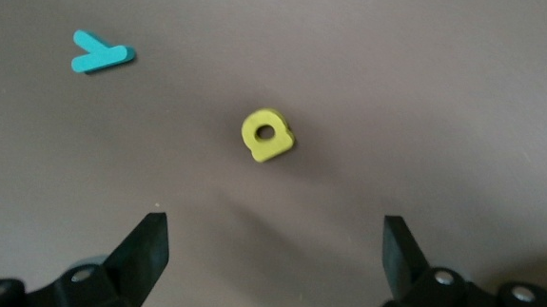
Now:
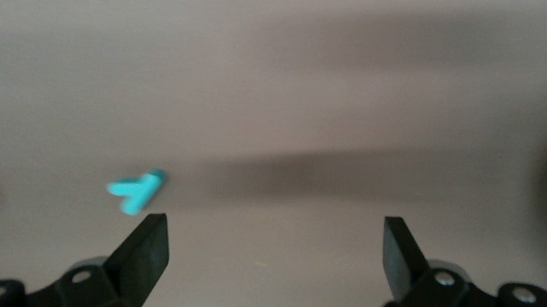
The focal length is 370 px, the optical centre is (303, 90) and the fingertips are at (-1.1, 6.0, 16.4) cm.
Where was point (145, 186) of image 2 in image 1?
[110, 53]
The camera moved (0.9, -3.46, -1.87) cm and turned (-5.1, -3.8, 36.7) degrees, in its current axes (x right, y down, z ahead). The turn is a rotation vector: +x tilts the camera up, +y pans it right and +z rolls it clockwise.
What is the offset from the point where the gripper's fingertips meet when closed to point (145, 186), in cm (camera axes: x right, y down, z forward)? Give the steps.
Same point in image 1: (110, 53)
Lens distortion: small
With the camera's turn undone = (110, 53) rotated by (5.1, 3.8, -36.7) degrees = (145, 135)
Disparity in y = 135 - 186 = -51 px
Pixels from centre = 135 - 90 = 45 px
Depth = (focal length · move down - pixels from centre · move ahead) / disparity = (370 · (-3.46) - 45 · (-1.87)) / (-51) = (-1280.2 - (-84.15)) / (-51) = -1196.05 / (-51) = 23.5 cm
Right of the camera = (x - centre x) · depth / focal length = (145 - 303) · 23.5 / 370 = -10.0 cm
Down from the camera = (y - centre y) · depth / focal length = (186 - 90) · 23.5 / 370 = 6.1 cm
Offset = (right, down, depth) - fingertips = (-10.0, 6.1, 23.5) - (-1.1, 6.0, 16.4) = (-8.9, 0.1, 7.1) cm
Between the fingers? no
